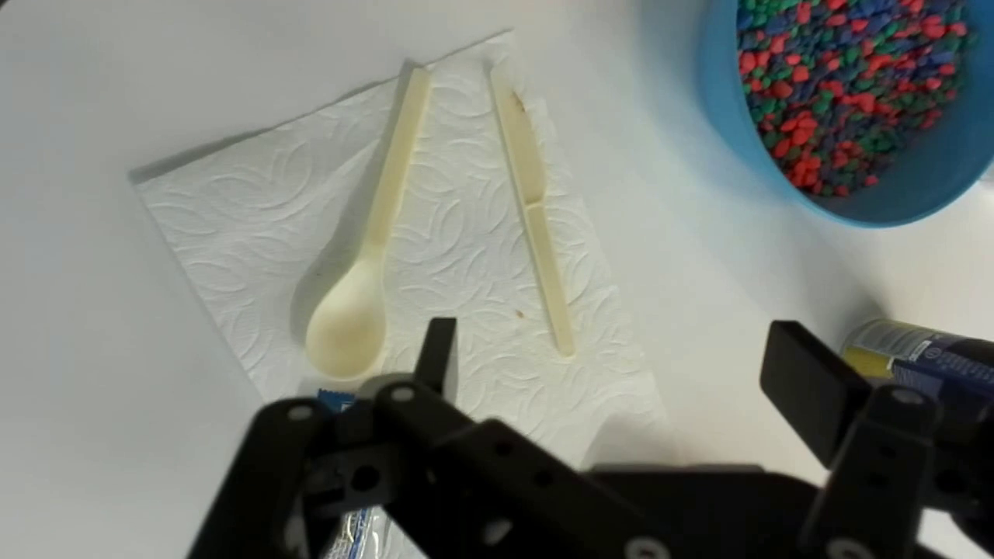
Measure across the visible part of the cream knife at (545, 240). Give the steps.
Real size ≈ 14.9 cm
Opposite edges: (502, 65), (573, 352)
Size in the image = √((573 - 502)² + (352 - 65)²) = 296 px
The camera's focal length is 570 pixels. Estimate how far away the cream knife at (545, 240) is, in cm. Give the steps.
Depth = focal length · real size / size in the image = 570 · 14.9 / 296 = 28.7 cm
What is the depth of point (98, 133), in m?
0.232
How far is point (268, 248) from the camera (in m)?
0.254
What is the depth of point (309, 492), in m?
0.091
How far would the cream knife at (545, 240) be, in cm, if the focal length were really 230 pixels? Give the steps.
Depth = focal length · real size / size in the image = 230 · 14.9 / 296 = 11.6 cm
